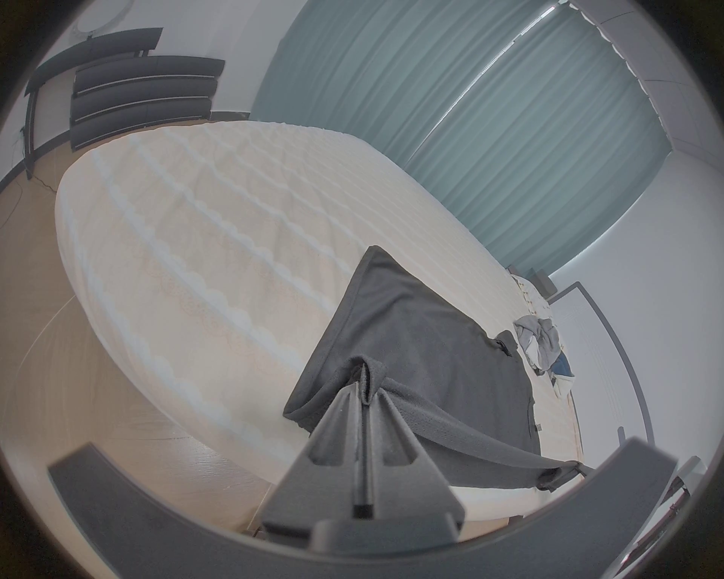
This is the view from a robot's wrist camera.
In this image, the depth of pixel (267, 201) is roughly 0.27m.
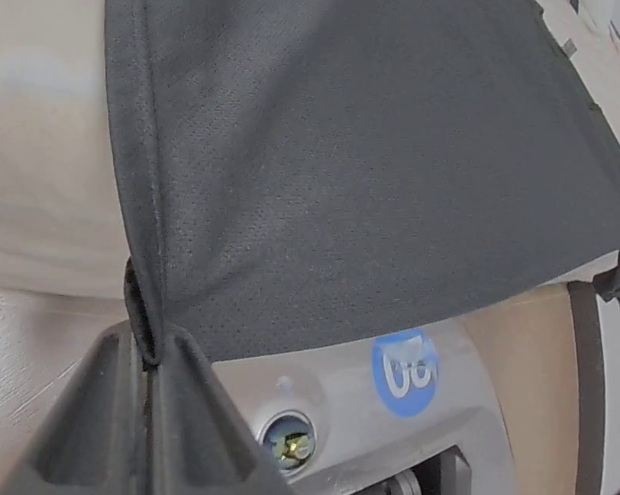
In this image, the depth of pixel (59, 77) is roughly 0.11m.
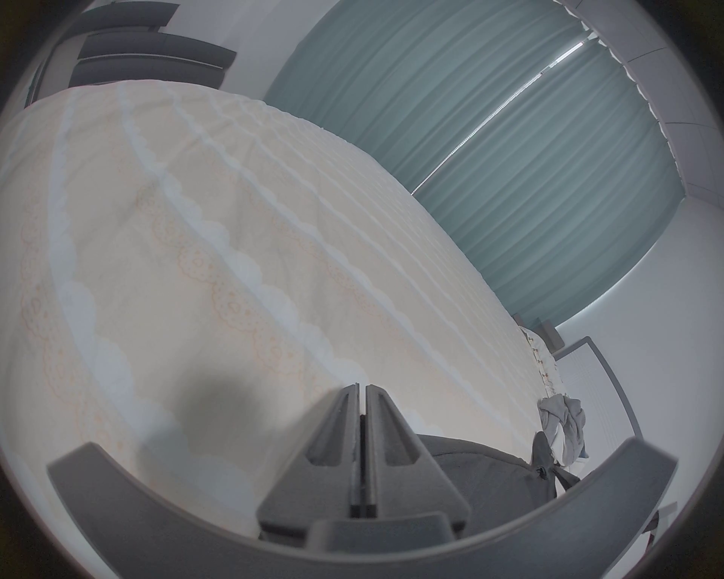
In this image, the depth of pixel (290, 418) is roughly 0.07m.
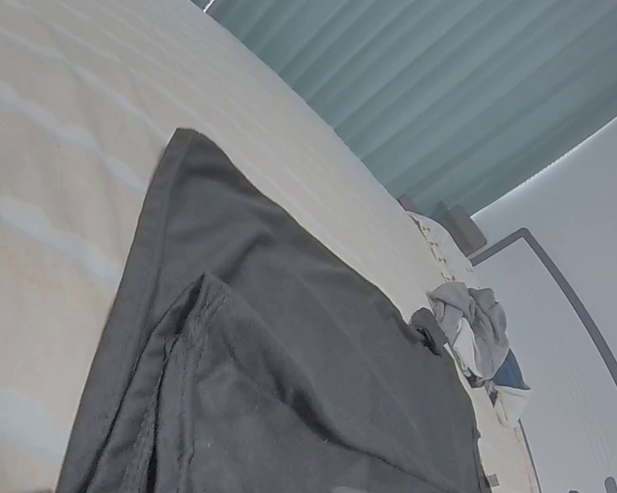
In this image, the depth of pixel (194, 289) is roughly 0.16m.
